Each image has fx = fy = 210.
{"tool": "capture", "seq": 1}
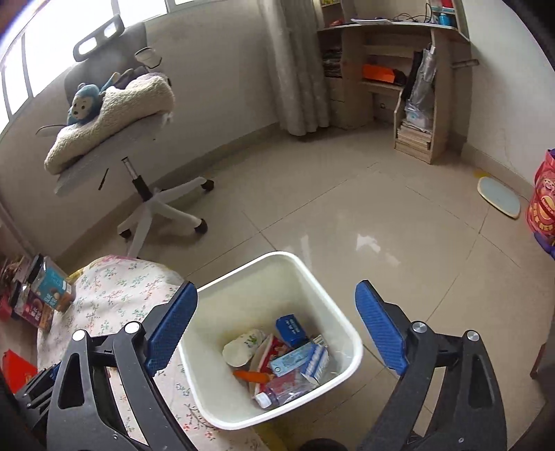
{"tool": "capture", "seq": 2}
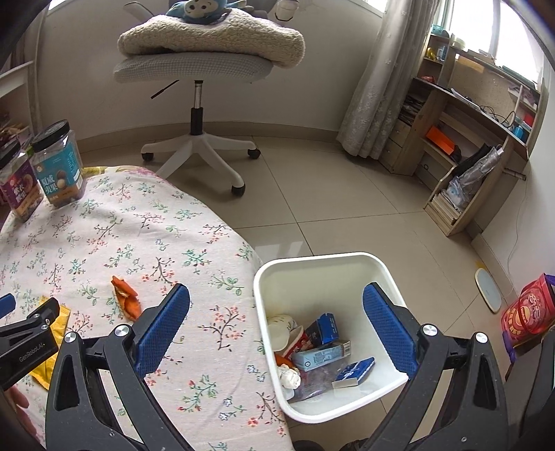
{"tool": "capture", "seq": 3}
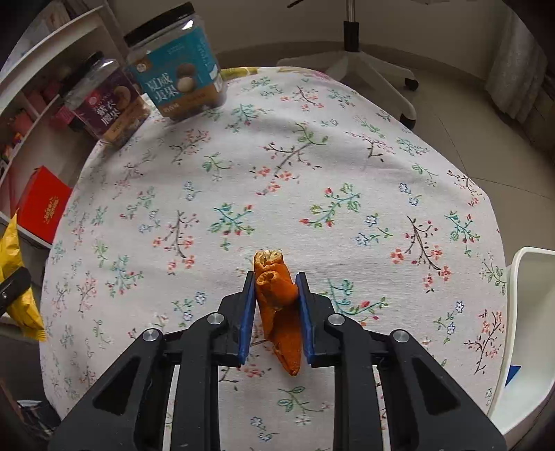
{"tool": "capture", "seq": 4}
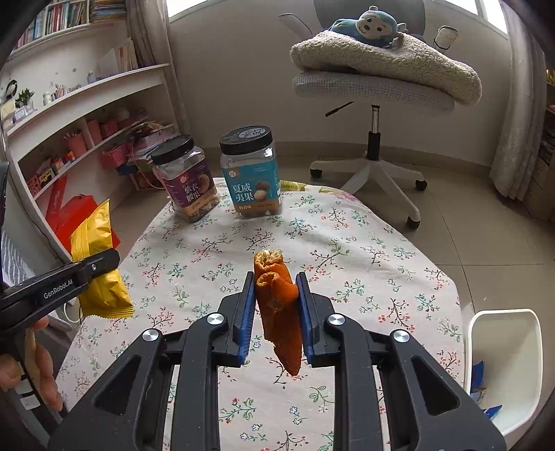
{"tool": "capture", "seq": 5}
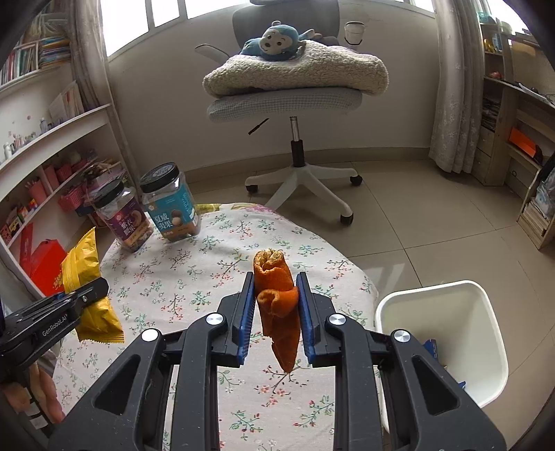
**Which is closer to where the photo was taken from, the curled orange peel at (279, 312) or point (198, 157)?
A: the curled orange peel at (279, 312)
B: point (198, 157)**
A

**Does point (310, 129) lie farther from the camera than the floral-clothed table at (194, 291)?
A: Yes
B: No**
A

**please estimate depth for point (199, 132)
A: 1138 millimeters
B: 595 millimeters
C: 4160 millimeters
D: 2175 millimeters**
A

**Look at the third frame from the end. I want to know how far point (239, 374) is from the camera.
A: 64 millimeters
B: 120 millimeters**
B

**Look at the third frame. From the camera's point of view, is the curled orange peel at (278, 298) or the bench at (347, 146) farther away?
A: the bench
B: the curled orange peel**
A

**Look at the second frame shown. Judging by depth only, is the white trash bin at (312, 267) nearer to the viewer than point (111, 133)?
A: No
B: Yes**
B

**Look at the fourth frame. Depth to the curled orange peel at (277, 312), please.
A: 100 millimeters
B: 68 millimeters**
A

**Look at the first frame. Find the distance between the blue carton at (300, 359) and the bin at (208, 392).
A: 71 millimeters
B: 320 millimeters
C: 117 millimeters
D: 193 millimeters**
D

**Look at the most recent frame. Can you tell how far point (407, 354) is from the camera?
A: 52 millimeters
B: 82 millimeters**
A

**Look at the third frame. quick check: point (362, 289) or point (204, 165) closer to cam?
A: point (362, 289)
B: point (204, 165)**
A

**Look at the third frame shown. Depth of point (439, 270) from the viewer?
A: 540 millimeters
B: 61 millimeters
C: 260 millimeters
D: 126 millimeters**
D

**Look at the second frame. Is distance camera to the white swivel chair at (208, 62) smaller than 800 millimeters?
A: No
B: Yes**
B

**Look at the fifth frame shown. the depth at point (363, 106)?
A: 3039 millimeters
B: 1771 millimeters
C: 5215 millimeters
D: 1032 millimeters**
D

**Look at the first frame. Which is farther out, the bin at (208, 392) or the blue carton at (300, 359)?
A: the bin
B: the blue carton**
B

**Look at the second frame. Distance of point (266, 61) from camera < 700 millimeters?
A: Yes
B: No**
A

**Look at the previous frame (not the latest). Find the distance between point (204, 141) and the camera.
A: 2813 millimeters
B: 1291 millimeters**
B

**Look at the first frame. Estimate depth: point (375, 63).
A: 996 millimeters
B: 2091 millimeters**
A

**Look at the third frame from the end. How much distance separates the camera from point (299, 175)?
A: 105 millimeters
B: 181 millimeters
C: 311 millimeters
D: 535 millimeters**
B

